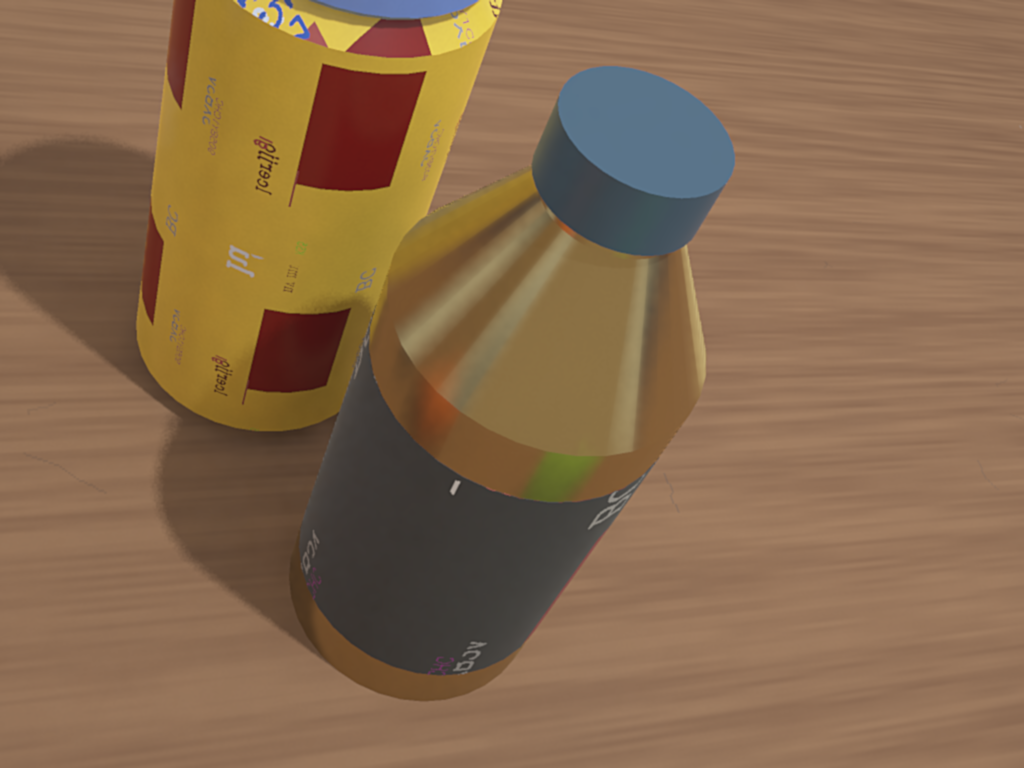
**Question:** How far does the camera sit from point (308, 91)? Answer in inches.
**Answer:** 8.9

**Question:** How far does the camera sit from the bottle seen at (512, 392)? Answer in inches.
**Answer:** 7.9

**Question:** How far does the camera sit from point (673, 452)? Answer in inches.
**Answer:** 14.0

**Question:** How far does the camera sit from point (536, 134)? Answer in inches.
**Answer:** 16.8

